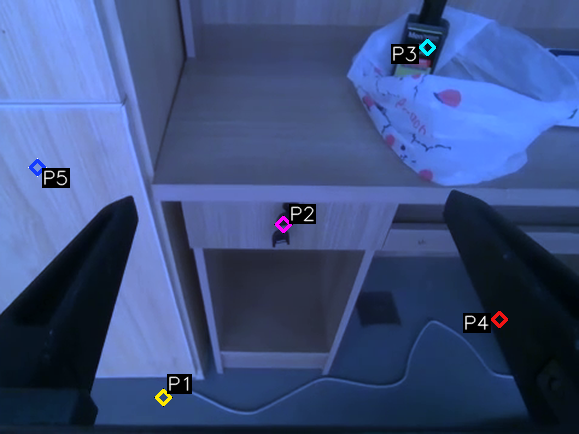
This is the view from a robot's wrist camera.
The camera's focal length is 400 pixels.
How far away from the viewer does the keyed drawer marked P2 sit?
0.517 m
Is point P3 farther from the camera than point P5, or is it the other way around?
Point P3
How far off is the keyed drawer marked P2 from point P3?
0.337 m
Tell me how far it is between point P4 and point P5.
0.484 m
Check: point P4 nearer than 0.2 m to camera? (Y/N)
Y
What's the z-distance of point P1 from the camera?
0.964 m
